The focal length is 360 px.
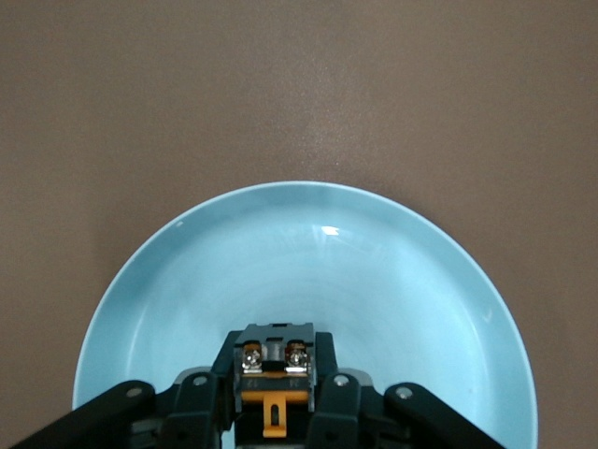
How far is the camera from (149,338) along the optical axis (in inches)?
6.39

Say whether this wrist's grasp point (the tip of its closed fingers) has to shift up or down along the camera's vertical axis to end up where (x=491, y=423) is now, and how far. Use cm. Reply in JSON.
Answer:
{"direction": "down", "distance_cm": 1.9}

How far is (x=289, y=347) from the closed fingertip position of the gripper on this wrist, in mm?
39

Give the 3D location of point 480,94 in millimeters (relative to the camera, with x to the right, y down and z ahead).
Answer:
(83, -63, 167)

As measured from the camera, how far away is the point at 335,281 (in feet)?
0.53

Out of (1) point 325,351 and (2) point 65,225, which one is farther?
(2) point 65,225

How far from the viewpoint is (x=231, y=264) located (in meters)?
0.16

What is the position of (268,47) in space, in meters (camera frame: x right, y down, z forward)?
(-0.016, -0.087, 0.172)

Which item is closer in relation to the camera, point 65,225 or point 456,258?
point 456,258

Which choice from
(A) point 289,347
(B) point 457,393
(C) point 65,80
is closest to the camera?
(A) point 289,347

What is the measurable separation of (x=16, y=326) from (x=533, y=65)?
272 millimetres

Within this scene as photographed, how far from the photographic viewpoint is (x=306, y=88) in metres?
0.17

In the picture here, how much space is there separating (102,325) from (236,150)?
0.10m

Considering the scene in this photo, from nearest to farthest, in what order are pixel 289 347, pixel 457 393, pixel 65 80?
pixel 289 347 → pixel 457 393 → pixel 65 80

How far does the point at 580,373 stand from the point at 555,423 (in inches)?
0.97

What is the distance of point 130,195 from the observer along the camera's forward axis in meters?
0.17

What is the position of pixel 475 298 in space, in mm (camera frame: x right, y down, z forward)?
(72, 29, 151)

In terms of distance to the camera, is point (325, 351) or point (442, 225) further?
point (442, 225)

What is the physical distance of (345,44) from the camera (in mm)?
171

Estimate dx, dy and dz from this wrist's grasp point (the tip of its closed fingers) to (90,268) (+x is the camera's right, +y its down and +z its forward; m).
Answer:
(-0.090, -0.043, 0.006)

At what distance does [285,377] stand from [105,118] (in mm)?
146

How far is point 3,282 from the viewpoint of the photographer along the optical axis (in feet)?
0.56

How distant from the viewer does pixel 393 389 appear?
0.11 metres

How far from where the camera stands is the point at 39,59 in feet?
0.58

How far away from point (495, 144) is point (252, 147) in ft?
0.37

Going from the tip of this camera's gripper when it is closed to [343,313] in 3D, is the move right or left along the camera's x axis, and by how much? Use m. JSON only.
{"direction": "right", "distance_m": 0.029}

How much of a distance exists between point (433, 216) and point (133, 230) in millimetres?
140
